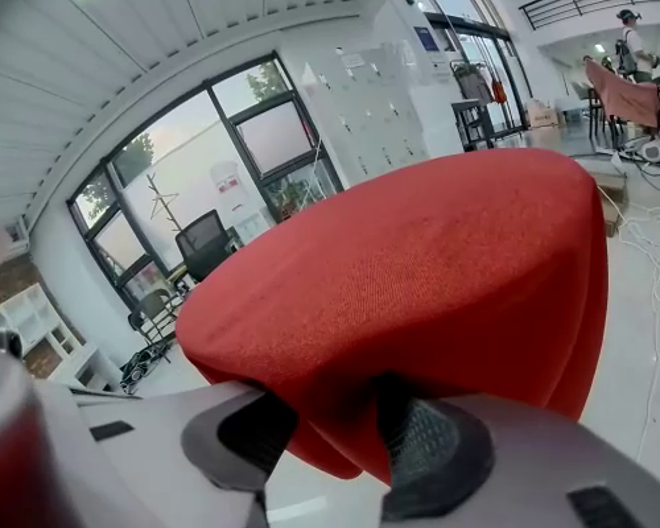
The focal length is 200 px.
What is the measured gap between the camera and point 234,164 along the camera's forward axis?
1.776 m

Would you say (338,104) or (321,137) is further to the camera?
(321,137)

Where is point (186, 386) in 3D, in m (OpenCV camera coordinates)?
(-1.088, 0.891, 1.164)

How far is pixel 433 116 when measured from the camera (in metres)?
1.779

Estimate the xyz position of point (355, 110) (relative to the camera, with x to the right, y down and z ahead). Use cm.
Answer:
(22.7, -146.6, 164.2)

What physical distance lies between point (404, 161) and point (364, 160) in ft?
1.469

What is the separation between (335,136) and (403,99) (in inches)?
32.47

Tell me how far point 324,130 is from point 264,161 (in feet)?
2.634

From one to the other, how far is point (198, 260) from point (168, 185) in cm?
136.7

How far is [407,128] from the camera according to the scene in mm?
1790

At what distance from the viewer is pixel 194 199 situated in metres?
2.145

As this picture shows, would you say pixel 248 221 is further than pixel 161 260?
No

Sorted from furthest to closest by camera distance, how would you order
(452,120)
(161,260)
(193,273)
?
(161,260) → (452,120) → (193,273)

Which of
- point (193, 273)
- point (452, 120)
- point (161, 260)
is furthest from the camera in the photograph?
point (161, 260)

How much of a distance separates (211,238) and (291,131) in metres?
1.656

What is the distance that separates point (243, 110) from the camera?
1.992 m

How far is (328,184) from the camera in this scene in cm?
252.1

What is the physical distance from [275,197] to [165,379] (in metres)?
2.279

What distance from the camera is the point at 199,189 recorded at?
2.132m

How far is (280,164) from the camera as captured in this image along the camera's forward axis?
2324mm

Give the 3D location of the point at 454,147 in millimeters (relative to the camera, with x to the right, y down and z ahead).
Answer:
(1436, -1398, 1927)

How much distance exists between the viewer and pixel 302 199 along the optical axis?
248.3cm

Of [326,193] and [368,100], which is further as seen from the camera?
[326,193]
